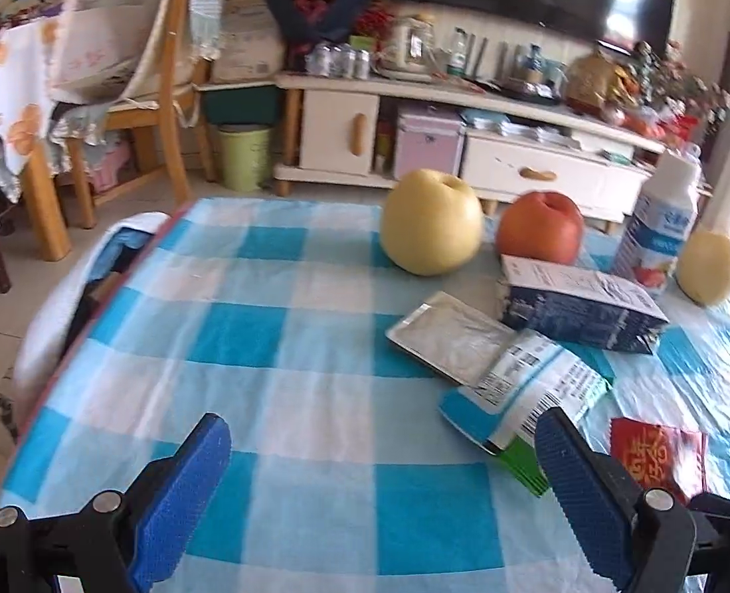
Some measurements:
> Calculate the distance from the green-and-white snack bag @ <528, 396> to the spot at pixel <542, 570>. No need to be exact. Write numbers in words.
Nine centimetres.
> Calculate the distance from the spot at pixel <204, 226> to the spot at pixel <398, 398>. No need to be exact. Write numbers in words.
Twenty-five centimetres.
> Calculate the distance from the spot at pixel <661, 248> to the spot at pixel <383, 120>. No need to be exact. Write numbers in words.
One hundred seventeen centimetres.
> Calculate the distance from the spot at pixel <376, 393> to the spot at pixel <527, 232>. No need to be exact. Write numbers in words.
Eighteen centimetres.
> From the camera, how far is the green-and-white snack bag @ <528, 396>? No need to be exact. Write numbers in words.
Nineteen centimetres.
> Who is nearer to the camera, the spot at pixel <661, 248> or the spot at pixel <376, 393>?
The spot at pixel <376, 393>.
> In this picture, how far from the camera is the spot at pixel <542, 570>? No need to be exact. Write numbers in words.
Fourteen centimetres.
